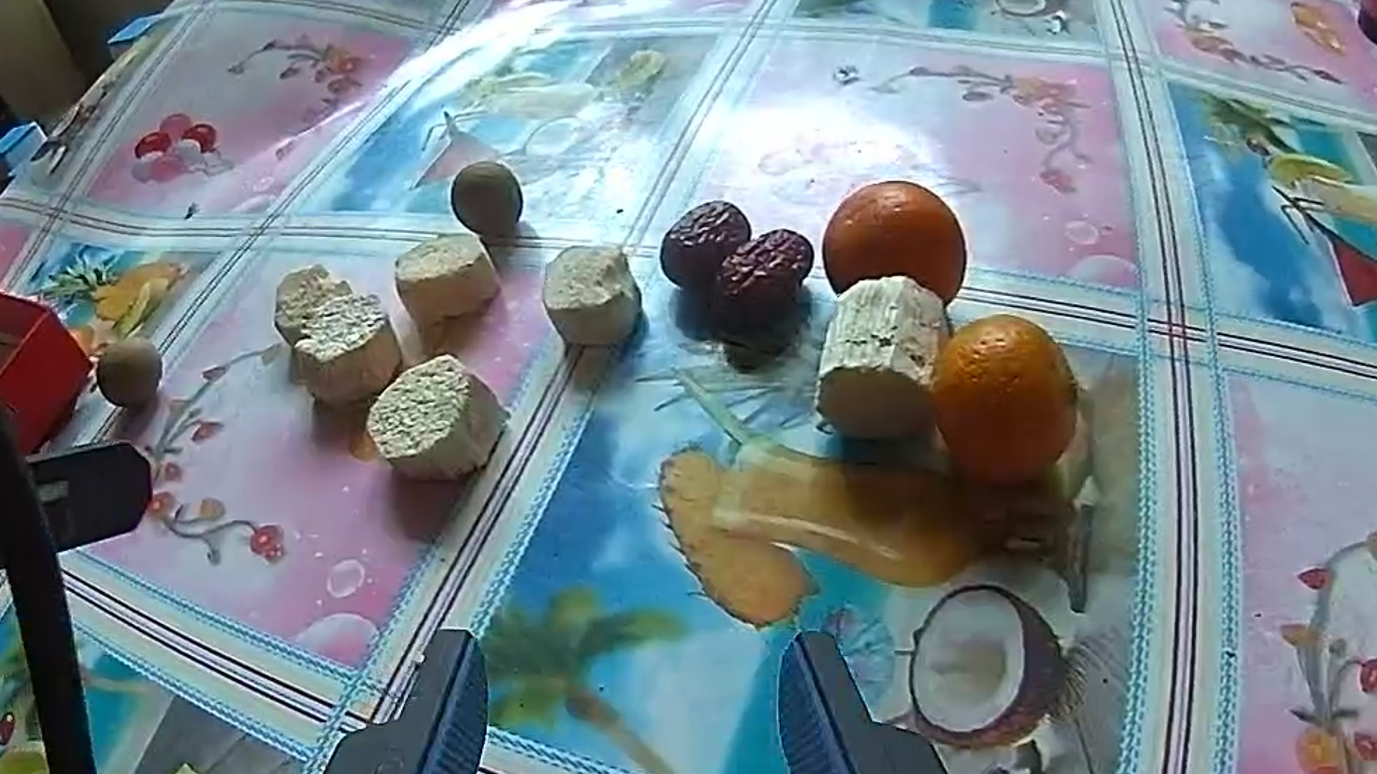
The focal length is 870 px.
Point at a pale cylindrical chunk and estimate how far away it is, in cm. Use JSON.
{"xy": [878, 356], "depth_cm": 16.8}
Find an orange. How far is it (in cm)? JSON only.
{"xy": [893, 243], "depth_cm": 18.7}
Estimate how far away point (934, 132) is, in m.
0.251
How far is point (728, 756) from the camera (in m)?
0.150
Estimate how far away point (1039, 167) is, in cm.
23.1
